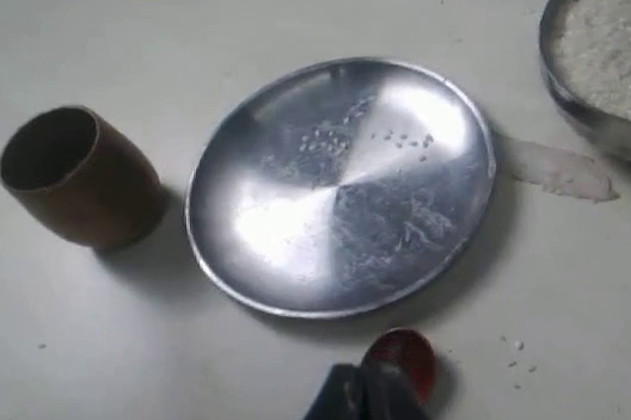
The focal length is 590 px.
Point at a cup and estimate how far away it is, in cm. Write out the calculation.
Pixel: (121, 208)
Endpoints: (43, 225), (124, 136)
Apparent size = √((124 − 43)² + (225 − 136)²) = 120 px
True size ≈ 7.1 cm
Distance = focal length × true size ÷ apparent size = 590 × 7.1 ÷ 120 = 34.9 cm
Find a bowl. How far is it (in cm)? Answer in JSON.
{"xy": [623, 139], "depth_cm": 29.6}
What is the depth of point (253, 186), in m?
0.40
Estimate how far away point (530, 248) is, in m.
0.34
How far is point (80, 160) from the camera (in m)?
0.39
